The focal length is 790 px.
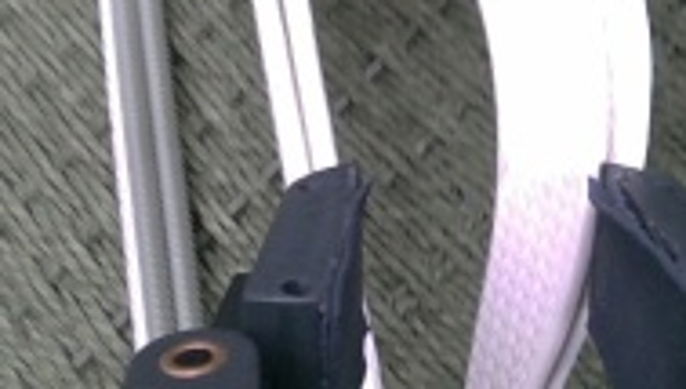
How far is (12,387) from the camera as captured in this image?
20.4 cm

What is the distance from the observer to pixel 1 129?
22.7 centimetres

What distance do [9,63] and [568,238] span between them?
0.187 meters

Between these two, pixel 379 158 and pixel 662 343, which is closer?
pixel 662 343

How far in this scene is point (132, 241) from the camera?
203mm

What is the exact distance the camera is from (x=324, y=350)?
0.075 metres

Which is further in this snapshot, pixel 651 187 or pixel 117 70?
pixel 117 70

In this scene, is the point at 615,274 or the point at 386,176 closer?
the point at 615,274

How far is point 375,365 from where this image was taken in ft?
0.591

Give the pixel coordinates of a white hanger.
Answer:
[539, 23]

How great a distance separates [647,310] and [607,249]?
1.2 centimetres

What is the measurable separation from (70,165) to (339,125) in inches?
2.96

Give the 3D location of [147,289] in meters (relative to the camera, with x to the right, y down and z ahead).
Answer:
(-0.048, 0.023, 0.198)

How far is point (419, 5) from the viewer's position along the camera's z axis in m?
0.205

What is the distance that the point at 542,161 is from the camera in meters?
0.100

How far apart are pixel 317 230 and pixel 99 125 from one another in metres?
0.147

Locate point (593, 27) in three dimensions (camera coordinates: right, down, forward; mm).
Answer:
(32, -21, 97)

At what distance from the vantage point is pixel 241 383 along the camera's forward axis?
67mm
